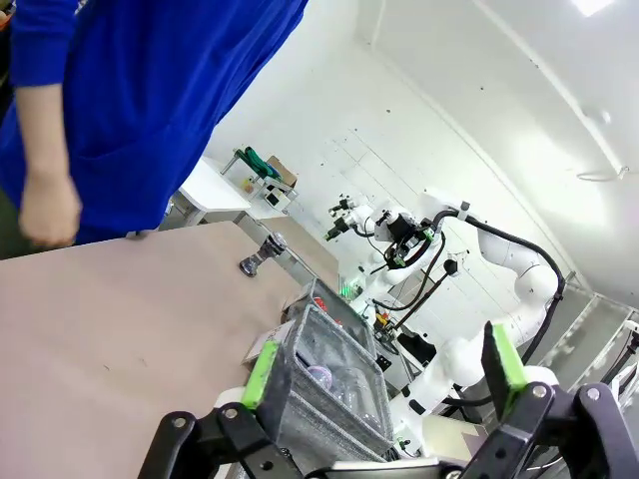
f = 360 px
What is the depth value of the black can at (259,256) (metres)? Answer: roughly 0.885 m
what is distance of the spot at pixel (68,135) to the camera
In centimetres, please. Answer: roughly 40.1 cm
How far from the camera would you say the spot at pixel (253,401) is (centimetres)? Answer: roughly 10.1 cm
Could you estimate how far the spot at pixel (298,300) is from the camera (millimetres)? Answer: roughly 856 mm
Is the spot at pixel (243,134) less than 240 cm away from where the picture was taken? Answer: no
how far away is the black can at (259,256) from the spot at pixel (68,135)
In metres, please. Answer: roughly 0.554 m
